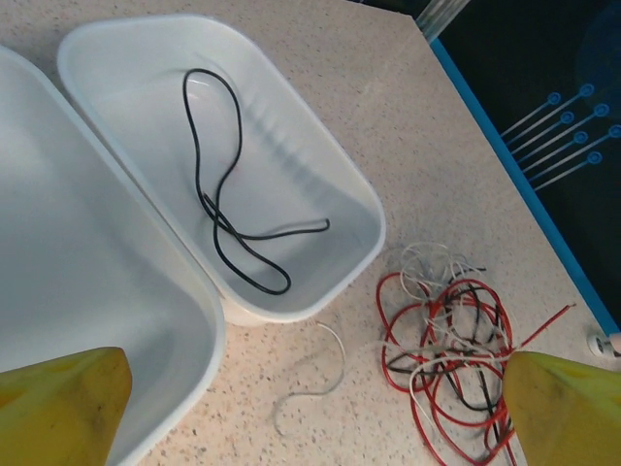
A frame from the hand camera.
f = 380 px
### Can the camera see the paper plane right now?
no

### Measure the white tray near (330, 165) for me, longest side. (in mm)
245mm

